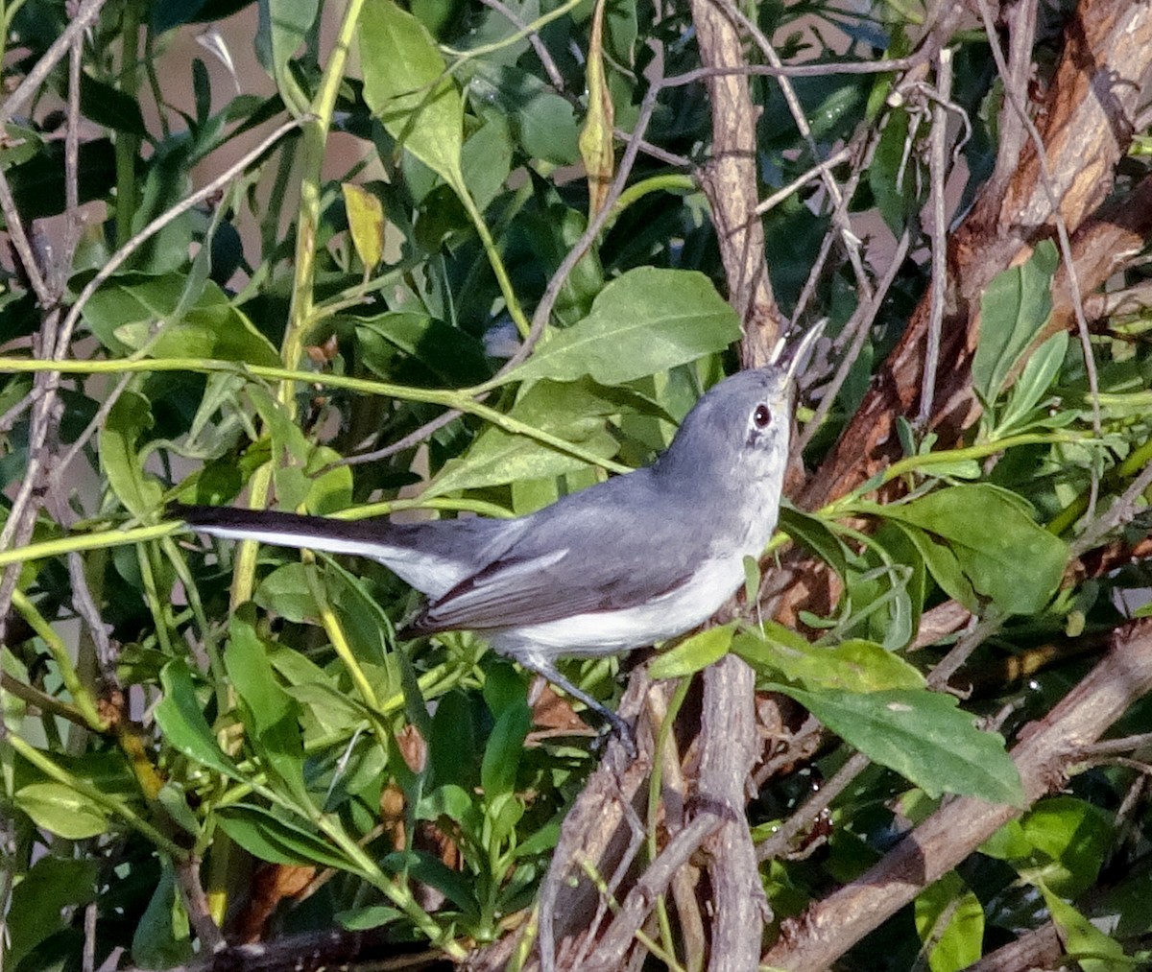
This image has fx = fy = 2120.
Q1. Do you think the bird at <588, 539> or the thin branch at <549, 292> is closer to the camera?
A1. The thin branch

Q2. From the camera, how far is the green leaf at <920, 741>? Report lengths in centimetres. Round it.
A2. About 28 centimetres

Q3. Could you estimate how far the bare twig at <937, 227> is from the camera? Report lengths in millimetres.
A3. About 324 millimetres

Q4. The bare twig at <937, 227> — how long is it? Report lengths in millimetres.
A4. About 58 millimetres

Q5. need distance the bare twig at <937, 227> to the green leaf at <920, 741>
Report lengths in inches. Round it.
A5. About 3 inches

